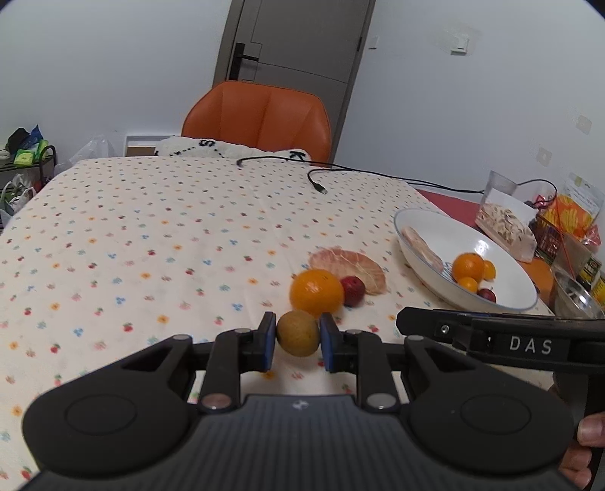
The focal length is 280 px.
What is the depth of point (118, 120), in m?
1.25
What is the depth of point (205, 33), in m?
1.15
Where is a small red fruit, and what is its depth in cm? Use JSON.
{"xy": [354, 287], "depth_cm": 22.1}
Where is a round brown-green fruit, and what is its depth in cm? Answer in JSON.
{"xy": [297, 326], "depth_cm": 13.4}
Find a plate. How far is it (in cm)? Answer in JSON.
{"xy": [448, 237], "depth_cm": 36.0}
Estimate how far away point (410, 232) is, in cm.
30.7
